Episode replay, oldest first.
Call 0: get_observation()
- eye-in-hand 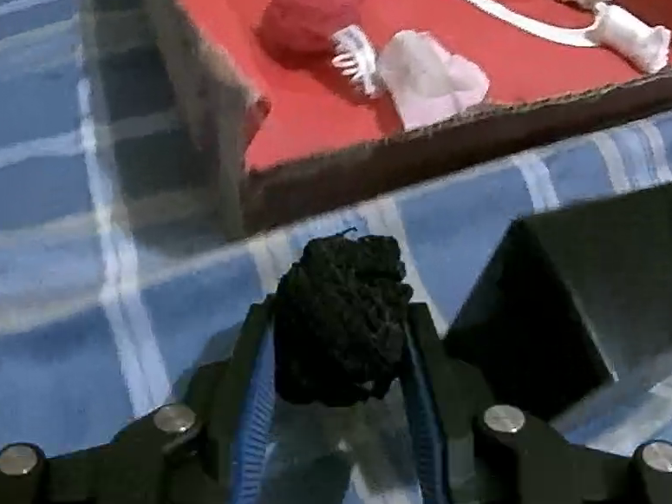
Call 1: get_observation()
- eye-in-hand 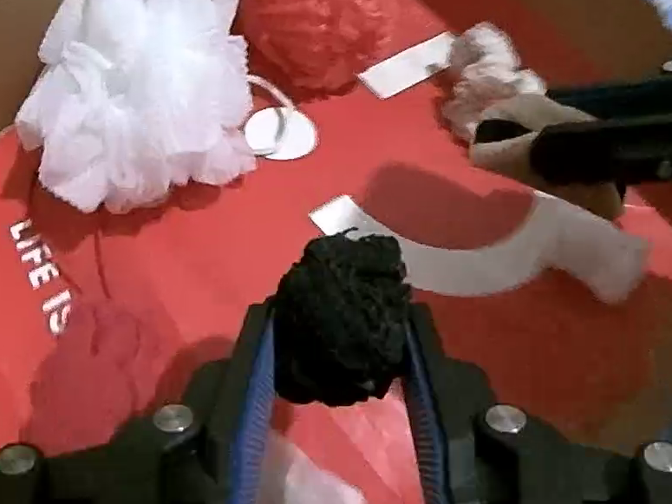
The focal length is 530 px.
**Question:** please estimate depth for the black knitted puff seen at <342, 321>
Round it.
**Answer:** 0.11 m

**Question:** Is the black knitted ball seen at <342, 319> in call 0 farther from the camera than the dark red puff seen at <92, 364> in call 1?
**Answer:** No

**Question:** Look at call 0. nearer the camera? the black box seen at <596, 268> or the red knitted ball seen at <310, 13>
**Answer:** The black box

